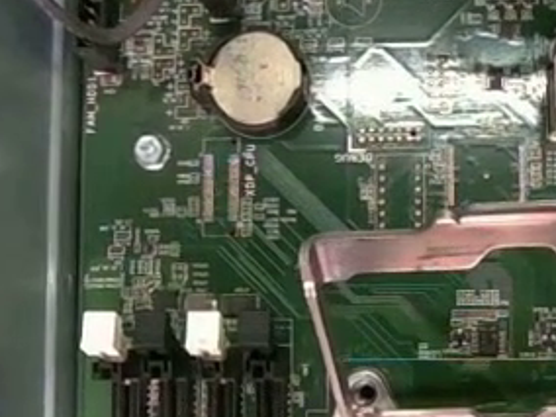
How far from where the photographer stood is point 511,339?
0.504 ft

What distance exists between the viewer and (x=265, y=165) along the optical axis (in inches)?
6.77

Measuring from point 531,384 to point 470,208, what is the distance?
0.039 m

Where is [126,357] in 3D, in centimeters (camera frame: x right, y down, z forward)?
(-3.0, 3.0, 15.8)

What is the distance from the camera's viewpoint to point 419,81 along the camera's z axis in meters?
0.168

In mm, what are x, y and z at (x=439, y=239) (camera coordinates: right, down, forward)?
(34, 6, 160)

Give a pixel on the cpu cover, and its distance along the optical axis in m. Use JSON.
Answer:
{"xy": [529, 235], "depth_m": 0.157}

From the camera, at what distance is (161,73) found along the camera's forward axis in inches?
7.12

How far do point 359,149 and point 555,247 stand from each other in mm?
46

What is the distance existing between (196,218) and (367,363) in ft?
0.158

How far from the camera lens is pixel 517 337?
153mm

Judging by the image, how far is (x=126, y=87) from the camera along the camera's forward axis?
18.2cm

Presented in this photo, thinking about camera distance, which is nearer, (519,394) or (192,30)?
(519,394)

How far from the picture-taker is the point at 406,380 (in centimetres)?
15.7

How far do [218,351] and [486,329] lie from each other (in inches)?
2.15

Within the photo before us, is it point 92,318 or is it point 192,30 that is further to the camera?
point 192,30

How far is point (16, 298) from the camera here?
0.158 m
